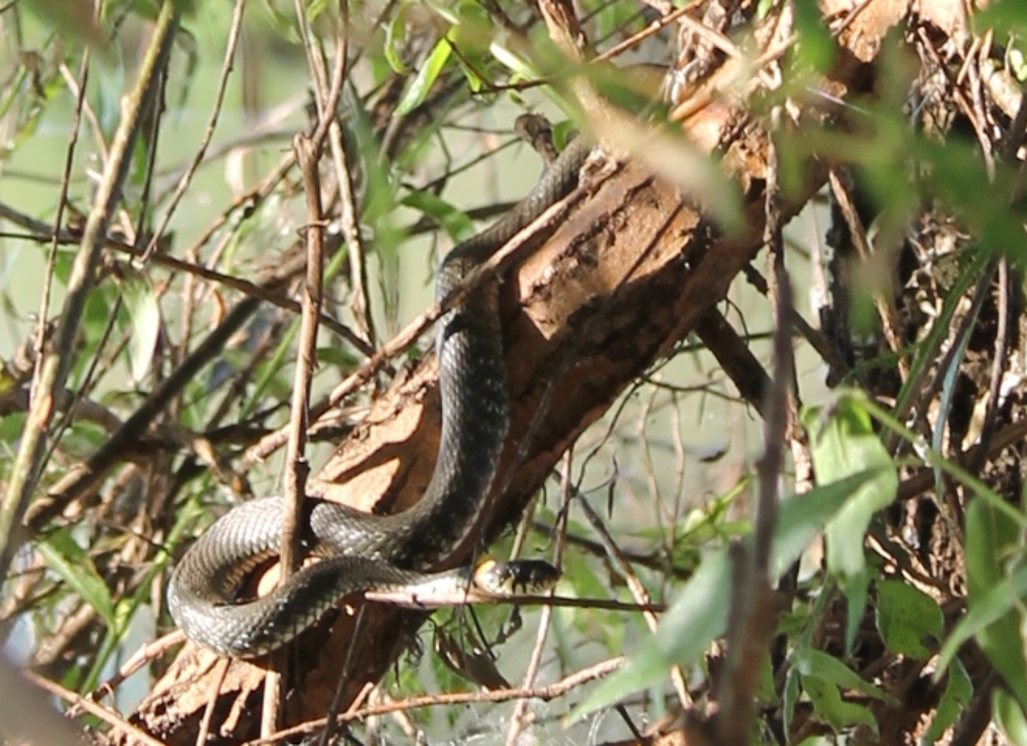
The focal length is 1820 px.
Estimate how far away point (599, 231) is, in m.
0.920
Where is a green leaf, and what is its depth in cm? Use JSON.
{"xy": [714, 596], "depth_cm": 55.7}
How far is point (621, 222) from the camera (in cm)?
91.8
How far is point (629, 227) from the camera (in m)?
0.914
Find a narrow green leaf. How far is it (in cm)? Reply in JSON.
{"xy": [841, 461], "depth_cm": 63.8}
